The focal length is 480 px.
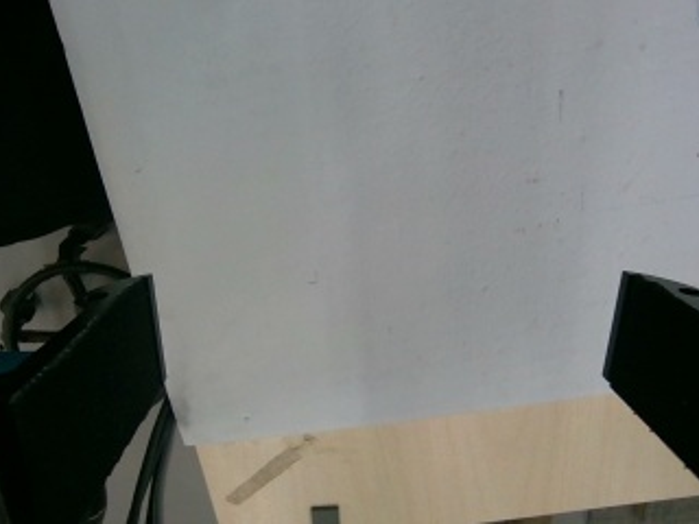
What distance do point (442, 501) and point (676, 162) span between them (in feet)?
0.89

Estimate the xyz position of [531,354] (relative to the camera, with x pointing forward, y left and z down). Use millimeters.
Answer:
(290, -110, 56)

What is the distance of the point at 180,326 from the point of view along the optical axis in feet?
0.89

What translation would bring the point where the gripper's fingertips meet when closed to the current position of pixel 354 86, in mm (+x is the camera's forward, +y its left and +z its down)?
(120, 2, -93)

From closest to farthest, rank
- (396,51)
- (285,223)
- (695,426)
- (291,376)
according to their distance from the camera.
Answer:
(695,426)
(396,51)
(285,223)
(291,376)

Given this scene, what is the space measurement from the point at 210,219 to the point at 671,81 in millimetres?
244

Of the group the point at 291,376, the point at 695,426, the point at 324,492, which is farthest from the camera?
the point at 324,492

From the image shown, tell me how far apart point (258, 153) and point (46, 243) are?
0.87 meters

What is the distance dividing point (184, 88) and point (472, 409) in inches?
9.78

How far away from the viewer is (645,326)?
0.09m

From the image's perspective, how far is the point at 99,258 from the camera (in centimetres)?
92.6

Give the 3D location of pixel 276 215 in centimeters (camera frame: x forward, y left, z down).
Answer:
(25.2, 3.9, -2.5)

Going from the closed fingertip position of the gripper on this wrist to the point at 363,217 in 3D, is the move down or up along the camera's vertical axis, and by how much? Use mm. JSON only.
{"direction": "up", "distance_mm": 30}

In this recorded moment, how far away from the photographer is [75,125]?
12.34 inches

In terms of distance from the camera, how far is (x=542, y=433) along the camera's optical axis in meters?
0.34

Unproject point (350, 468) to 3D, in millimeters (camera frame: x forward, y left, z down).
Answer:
(338, -1, 147)

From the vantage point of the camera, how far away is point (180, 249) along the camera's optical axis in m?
0.26

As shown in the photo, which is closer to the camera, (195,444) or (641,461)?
(195,444)

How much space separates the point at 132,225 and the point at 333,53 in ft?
0.45

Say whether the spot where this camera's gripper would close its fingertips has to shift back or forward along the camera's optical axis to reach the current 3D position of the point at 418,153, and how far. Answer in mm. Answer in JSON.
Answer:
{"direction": "forward", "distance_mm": 133}

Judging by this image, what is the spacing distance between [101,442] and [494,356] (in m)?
0.25

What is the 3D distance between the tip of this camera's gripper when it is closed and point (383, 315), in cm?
16.5

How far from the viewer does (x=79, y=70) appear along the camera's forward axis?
22.3cm

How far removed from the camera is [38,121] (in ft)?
1.00

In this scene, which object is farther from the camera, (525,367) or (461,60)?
(525,367)

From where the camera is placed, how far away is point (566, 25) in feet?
0.75

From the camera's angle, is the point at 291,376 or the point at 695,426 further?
the point at 291,376
